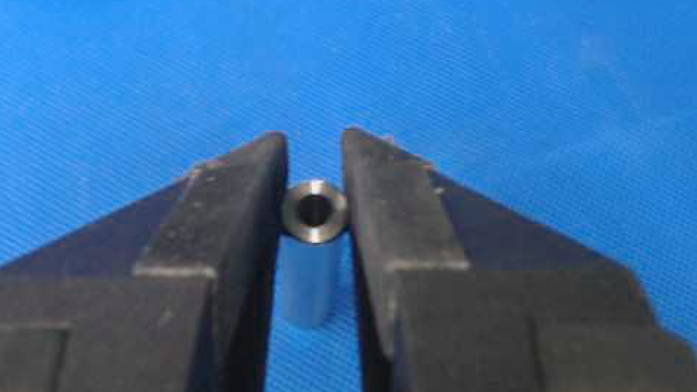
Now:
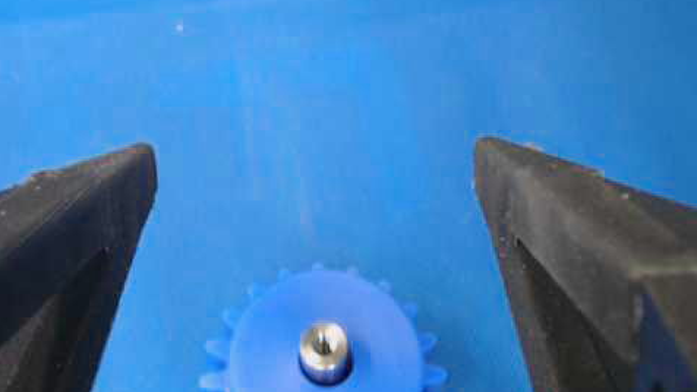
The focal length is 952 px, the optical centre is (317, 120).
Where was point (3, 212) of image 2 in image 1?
on the gripper
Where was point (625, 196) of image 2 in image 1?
on the gripper
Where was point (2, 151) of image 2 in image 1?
out of view
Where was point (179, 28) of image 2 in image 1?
out of view
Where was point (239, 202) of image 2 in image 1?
out of view
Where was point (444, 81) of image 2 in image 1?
out of view
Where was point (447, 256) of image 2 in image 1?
out of view
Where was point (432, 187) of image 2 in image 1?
out of view
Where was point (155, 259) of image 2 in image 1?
out of view
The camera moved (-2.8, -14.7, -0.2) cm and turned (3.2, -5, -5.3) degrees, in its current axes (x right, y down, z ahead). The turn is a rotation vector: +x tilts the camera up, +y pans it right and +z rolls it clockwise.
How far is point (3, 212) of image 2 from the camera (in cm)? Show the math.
Match in image 1: it moves with the camera, so can't triangulate
Depth ≈ 11.3 cm
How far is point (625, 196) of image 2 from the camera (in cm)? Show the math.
Match in image 1: it moves with the camera, so can't triangulate
Depth ≈ 11.6 cm
